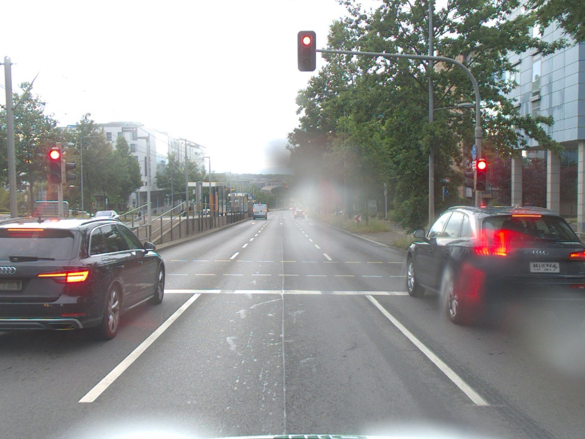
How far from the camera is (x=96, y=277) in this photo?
6.41m

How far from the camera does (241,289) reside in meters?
12.0

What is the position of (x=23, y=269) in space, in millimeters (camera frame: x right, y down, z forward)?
(-2879, 507, 6311)

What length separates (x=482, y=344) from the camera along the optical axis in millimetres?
7485

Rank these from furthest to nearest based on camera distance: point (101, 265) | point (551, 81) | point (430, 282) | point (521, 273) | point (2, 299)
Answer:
point (551, 81) → point (430, 282) → point (521, 273) → point (101, 265) → point (2, 299)

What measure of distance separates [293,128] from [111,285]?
155 feet

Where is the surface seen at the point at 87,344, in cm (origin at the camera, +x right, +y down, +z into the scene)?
(-233, 135, 670)

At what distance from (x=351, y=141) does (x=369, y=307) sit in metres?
35.2

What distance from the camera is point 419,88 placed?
26271mm

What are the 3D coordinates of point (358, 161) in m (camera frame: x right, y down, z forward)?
(4.93, -4.17, 44.21)

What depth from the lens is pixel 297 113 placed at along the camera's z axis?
55.0 m

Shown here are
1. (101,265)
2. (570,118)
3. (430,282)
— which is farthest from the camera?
(570,118)

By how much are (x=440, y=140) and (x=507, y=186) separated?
38990 mm

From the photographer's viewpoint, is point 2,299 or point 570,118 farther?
point 570,118

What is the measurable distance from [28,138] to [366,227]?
36179 millimetres

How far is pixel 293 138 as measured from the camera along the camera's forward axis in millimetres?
55437

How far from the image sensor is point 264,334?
7611 millimetres

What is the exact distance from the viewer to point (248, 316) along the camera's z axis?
29.0ft

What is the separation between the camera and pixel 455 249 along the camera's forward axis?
8000 millimetres

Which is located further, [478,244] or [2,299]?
[478,244]

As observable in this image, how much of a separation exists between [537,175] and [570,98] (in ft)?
71.2

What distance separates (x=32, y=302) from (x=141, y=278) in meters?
2.00

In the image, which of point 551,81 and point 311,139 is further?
point 311,139
